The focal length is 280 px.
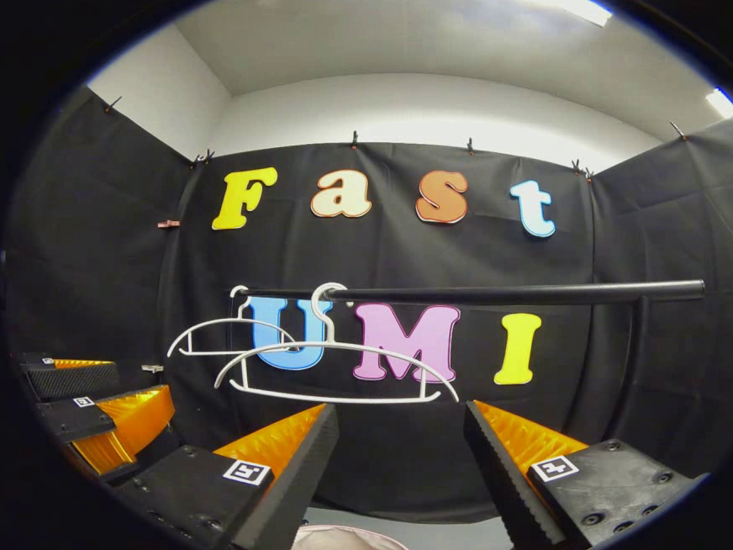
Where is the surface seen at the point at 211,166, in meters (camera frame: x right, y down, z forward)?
(-0.790, -0.609, 1.084)

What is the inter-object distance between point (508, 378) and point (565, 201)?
3.052 feet

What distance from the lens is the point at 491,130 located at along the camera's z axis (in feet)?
3.966

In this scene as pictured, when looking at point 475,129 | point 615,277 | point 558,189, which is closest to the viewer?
point 615,277

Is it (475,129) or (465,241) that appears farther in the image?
(475,129)

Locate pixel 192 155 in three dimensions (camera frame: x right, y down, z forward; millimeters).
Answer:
(-993, -751, 1121)

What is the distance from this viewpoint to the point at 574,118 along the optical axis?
1.223 metres

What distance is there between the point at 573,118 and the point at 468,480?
2606 millimetres

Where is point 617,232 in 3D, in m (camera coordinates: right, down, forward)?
(1.048, -0.224, 0.758)

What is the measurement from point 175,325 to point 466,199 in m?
1.346

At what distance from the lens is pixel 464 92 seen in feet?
4.359

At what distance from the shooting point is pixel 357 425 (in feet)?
2.657

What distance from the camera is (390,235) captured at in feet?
3.134

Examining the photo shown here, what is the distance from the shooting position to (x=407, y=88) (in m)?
1.354

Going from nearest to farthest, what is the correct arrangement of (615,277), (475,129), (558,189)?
(615,277) < (558,189) < (475,129)

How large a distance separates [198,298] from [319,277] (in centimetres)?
55.2

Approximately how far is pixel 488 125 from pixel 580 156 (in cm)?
63.5

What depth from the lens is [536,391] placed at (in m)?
0.758

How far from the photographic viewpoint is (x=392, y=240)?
0.950 m

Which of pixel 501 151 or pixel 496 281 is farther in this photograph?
pixel 501 151

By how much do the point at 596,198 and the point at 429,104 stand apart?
3.681 ft

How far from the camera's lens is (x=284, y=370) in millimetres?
870

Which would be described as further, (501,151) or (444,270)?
(501,151)
